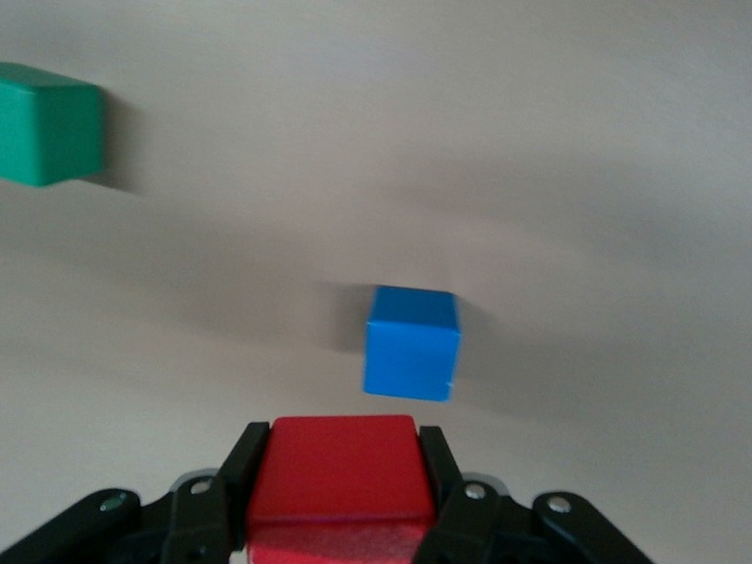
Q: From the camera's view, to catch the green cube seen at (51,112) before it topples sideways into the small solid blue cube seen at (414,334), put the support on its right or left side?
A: Right
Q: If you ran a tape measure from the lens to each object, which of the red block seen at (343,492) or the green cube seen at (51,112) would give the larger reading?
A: The green cube
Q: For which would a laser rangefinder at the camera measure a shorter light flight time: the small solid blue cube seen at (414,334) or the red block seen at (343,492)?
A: The red block
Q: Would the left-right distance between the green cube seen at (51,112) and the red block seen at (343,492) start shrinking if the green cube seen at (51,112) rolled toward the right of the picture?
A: Yes
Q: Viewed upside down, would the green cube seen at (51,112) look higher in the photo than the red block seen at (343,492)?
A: No
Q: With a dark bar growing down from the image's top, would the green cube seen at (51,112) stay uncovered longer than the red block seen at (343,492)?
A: No
